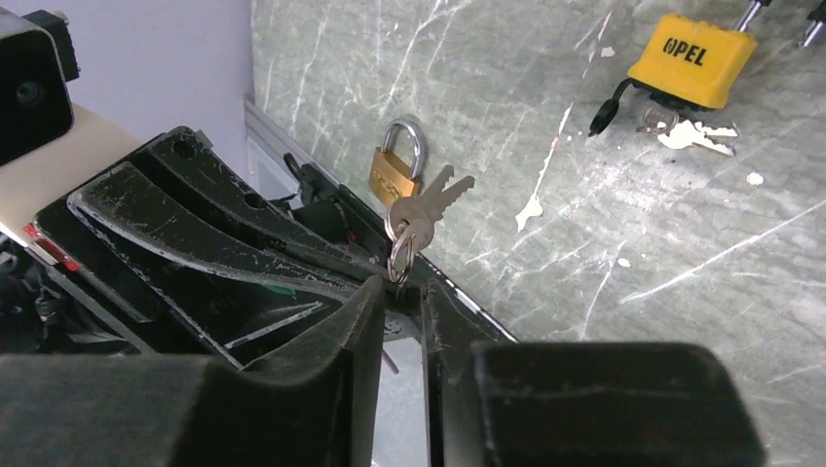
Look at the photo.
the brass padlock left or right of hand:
left
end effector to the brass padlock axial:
24 centimeters
